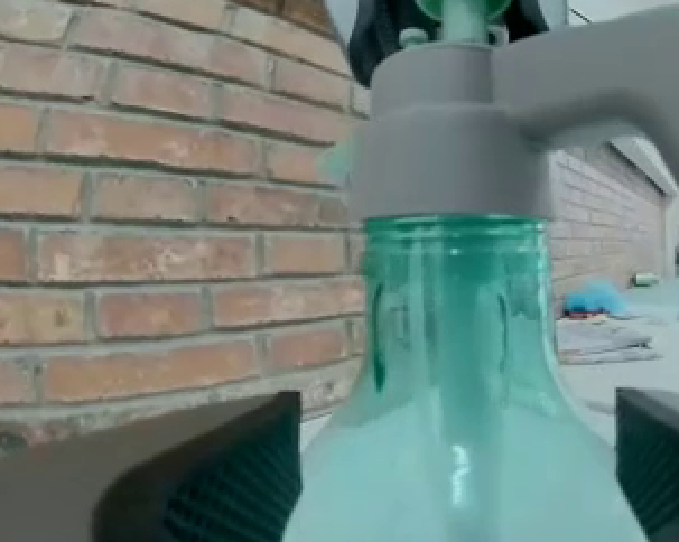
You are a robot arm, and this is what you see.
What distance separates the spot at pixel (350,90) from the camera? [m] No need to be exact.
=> ~0.48 meters
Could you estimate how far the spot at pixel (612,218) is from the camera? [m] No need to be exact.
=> ~1.10 meters
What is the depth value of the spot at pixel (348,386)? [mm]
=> ~486 millimeters
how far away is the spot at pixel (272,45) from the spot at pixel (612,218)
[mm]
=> ~1418 millimeters
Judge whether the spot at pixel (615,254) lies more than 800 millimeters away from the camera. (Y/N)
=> Y
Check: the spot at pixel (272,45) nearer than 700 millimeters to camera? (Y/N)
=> Y
